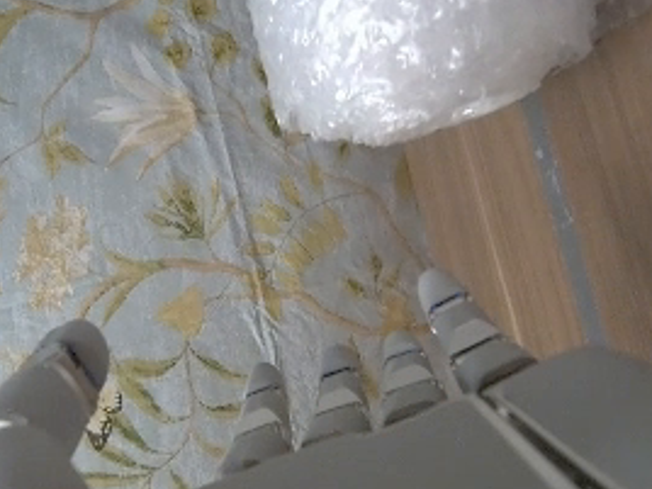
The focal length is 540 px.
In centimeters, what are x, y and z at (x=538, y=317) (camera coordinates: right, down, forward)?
(11.9, 4.0, 32.8)

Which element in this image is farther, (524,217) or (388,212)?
(388,212)

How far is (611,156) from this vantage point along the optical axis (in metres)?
0.23

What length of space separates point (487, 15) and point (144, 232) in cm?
37.7

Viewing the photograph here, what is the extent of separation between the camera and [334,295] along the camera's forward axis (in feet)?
1.62

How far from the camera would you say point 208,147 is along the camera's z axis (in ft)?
1.65

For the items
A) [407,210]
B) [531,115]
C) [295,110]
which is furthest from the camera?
[407,210]

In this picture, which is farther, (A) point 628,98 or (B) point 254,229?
(B) point 254,229

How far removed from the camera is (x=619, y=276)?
24.5 centimetres

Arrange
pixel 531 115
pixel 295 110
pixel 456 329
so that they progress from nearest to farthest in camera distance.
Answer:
pixel 456 329 < pixel 295 110 < pixel 531 115

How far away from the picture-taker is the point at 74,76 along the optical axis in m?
0.51

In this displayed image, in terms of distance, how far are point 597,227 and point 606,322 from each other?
0.135 feet

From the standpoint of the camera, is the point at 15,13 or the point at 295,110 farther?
the point at 15,13

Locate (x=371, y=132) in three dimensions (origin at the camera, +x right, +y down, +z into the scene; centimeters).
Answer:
(1.4, -3.5, 20.1)

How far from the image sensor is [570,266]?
283 millimetres

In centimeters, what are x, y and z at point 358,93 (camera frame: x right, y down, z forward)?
(0.9, -4.3, 18.1)

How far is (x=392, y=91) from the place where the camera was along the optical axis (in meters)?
0.18

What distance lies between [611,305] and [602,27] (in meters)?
0.10

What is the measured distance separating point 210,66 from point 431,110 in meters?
0.38

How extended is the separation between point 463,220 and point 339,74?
26.4cm

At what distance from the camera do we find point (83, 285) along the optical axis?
454 millimetres

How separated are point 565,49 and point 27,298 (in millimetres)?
437

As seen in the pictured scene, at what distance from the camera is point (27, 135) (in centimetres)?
49.2
